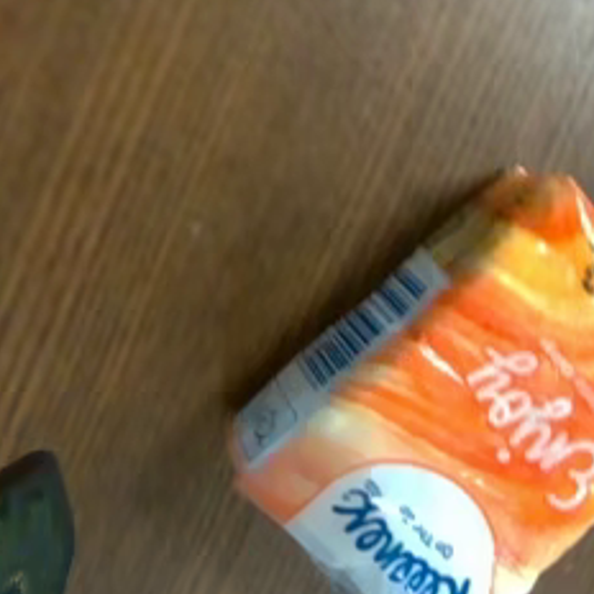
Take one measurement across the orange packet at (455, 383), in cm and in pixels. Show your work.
Real span ≈ 5.5 cm
Endpoints: (370, 298), (593, 523)
Span in the image = √((593 − 370)² + (523 − 298)²) = 317 px
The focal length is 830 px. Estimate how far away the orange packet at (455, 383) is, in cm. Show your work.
Depth = focal length × real span ÷ span in the image = 830 × 5.5 ÷ 317 = 14.4 cm
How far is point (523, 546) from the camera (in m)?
0.14
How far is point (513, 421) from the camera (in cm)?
13.6
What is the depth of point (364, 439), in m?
0.13
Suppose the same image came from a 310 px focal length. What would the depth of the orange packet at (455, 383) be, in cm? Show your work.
Depth = focal length × real span ÷ span in the image = 310 × 5.5 ÷ 317 = 5.4 cm
